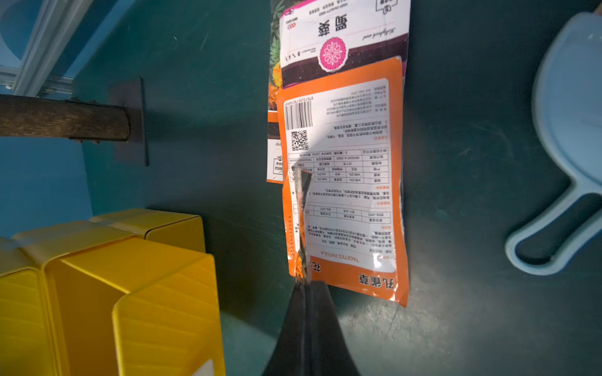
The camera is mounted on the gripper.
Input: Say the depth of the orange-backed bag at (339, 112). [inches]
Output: 6.7 inches
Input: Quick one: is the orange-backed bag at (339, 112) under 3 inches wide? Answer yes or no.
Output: No
